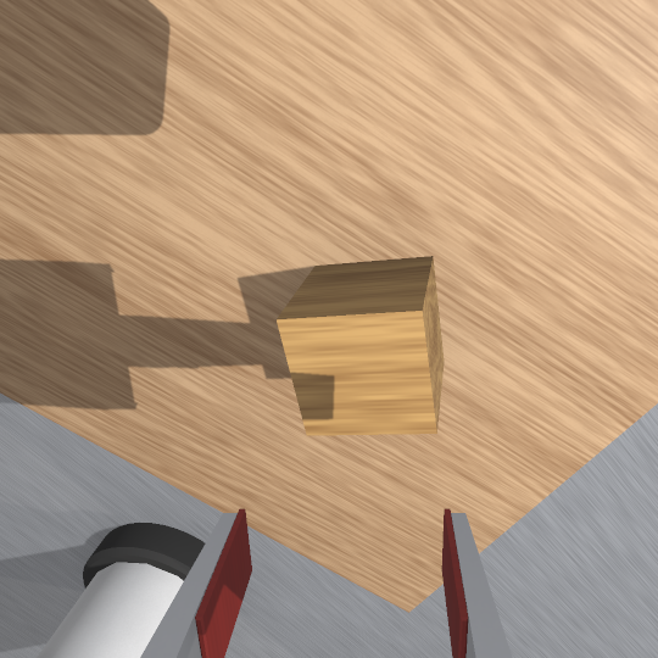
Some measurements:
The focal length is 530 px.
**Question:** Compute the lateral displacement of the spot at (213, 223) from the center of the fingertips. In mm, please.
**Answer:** left by 61 millimetres

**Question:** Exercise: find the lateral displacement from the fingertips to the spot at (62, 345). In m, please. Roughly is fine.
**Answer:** left by 0.15 metres

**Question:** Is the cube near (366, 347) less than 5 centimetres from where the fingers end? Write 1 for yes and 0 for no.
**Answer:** 0

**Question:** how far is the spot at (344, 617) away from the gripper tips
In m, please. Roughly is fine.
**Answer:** 0.25 metres

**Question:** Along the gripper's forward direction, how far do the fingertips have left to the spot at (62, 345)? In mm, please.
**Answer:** 142 millimetres

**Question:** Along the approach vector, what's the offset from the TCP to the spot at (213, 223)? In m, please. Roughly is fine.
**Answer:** 0.12 metres

